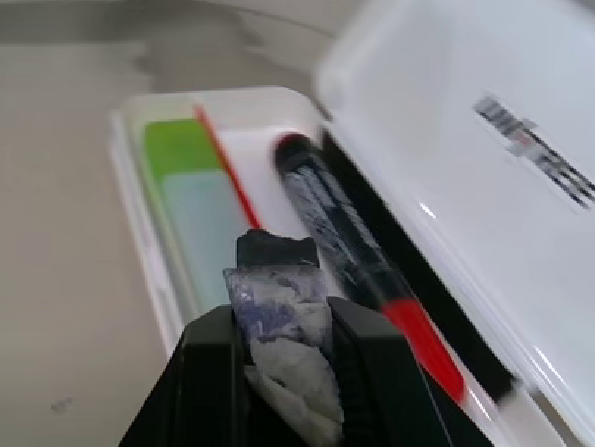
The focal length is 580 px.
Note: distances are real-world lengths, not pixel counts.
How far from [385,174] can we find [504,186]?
4.9cm

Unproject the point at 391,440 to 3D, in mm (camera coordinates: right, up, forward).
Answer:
(10, -24, 63)

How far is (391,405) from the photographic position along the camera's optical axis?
0.219 ft

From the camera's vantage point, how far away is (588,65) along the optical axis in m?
0.19

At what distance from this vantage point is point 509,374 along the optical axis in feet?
0.58

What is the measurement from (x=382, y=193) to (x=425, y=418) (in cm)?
16.3

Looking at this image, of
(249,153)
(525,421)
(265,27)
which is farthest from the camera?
(265,27)

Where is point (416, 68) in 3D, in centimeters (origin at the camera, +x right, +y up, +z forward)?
(4.5, 5.9, 23.6)

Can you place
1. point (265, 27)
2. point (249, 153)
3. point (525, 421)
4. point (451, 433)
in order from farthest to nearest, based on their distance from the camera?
point (265, 27), point (249, 153), point (525, 421), point (451, 433)

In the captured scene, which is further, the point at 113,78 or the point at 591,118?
the point at 113,78

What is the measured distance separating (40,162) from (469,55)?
0.561 feet

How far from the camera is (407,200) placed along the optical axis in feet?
0.73

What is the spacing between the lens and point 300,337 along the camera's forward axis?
82 millimetres

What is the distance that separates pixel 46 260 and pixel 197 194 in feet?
0.19

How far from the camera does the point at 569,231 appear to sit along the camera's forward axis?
0.585 ft

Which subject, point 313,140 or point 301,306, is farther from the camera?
point 313,140

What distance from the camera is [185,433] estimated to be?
0.205 ft

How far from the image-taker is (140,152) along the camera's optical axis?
0.738 ft

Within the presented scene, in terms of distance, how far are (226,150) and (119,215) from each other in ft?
0.20

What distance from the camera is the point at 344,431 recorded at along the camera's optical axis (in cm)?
7.3

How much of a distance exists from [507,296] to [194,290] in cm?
9.7

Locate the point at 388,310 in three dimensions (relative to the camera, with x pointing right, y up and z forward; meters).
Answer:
(0.027, -0.027, 0.180)

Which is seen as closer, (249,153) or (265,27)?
(249,153)
